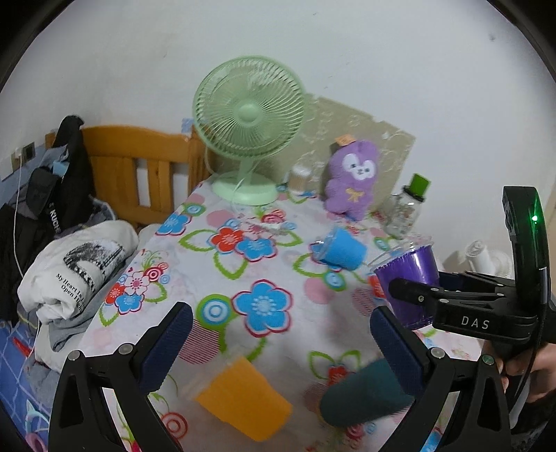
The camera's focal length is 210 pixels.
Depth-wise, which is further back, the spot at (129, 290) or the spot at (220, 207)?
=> the spot at (220, 207)
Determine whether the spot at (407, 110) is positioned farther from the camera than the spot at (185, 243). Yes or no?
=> yes
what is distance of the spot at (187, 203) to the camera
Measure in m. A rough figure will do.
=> 0.44 m
